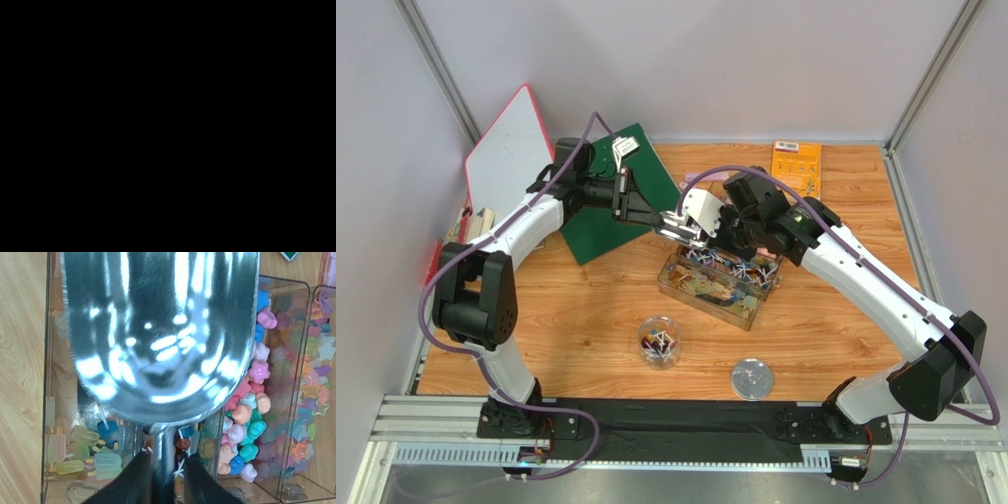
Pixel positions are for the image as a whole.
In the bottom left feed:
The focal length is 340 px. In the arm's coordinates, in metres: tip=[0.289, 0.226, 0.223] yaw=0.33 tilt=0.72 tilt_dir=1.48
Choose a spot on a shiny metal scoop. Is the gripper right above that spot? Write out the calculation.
Shiny metal scoop: at (160, 322)
Where the gripper would land: (101, 394)
Gap right in the picture ~ -0.009 m (measured in the arm's xy plane; from this camera angle, the point appears right of the landing spot)
Gap up in the picture ~ 0.058 m
Picture right, in the arm's axes = (cos(yaw), sin(yaw)) = (cos(0.33), sin(0.33)) = (0.946, 0.324)
Picture up, in the arm's axes = (-sin(yaw), cos(yaw)) = (-0.324, 0.946)
Move = gap right * picture right + gap up * picture up = -0.009 * (0.946, 0.324) + 0.058 * (-0.324, 0.946) = (-0.027, 0.052) m
New position = tip + move = (0.289, 0.226) + (-0.027, 0.052) = (0.262, 0.278) m
Length of the move = sqrt((-0.027)**2 + 0.052**2) = 0.059 m
Lined up (within 0.02 m)? 0.059 >= 0.02, so no
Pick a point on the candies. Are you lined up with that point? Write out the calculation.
Candies: at (242, 416)
Where the gripper would land: (101, 394)
Gap right in the picture ~ 0.145 m
Gap up in the picture ~ -0.027 m
Picture right, in the arm's axes = (cos(yaw), sin(yaw)) = (cos(0.33), sin(0.33)) = (0.946, 0.324)
Picture up, in the arm's axes = (-sin(yaw), cos(yaw)) = (-0.324, 0.946)
Move = gap right * picture right + gap up * picture up = 0.145 * (0.946, 0.324) + (-0.027) * (-0.324, 0.946) = (0.146, 0.021) m
New position = tip + move = (0.289, 0.226) + (0.146, 0.021) = (0.435, 0.247) m
Length of the move = sqrt(0.146**2 + 0.021**2) = 0.148 m
Lined up (within 0.02 m)? 0.148 >= 0.02, so no
